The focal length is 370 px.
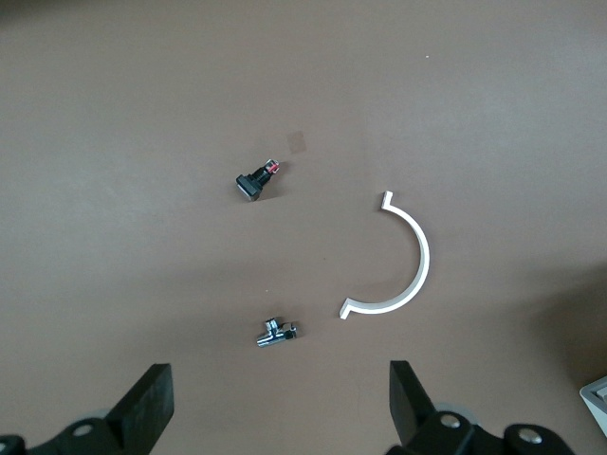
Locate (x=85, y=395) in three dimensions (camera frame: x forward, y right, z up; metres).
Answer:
(0.592, -0.359, -0.267)

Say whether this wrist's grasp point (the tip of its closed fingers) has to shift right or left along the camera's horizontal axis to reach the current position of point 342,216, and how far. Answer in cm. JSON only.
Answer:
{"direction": "right", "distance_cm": 6.3}

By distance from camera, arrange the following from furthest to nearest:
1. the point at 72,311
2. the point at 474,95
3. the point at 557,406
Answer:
1. the point at 72,311
2. the point at 557,406
3. the point at 474,95

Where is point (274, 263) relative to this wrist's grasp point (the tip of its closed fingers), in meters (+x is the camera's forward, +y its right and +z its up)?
(0.384, -0.037, 0.016)

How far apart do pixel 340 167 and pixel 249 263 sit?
195mm

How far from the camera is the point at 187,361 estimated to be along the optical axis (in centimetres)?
57.4

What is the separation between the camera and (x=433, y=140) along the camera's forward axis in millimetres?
513

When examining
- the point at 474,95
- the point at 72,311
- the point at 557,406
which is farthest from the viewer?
the point at 72,311

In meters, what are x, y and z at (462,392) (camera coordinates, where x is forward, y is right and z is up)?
(0.545, 0.233, -0.241)

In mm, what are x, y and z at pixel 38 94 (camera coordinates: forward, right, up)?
(551, -405, 208)

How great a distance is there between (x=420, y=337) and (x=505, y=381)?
0.465ft

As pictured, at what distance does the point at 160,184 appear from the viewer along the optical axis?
21.65 inches

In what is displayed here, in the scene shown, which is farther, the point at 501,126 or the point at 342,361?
the point at 342,361

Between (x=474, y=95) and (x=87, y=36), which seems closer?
(x=474, y=95)

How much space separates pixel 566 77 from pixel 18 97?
2.595 feet

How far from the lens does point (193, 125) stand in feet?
1.763

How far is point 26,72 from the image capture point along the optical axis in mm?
549

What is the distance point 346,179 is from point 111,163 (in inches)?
13.97

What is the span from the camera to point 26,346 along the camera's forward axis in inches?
23.31

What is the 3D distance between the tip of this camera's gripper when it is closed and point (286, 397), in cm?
44.9

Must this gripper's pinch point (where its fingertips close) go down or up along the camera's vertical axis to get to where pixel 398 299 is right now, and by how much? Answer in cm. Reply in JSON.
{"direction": "down", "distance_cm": 3.5}

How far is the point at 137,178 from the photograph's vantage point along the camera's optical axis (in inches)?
21.72

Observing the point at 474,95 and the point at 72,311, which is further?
the point at 72,311

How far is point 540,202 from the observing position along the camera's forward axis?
510mm

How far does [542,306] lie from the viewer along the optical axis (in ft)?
1.718

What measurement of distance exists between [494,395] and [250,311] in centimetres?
38.5

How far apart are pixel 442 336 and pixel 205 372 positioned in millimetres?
366
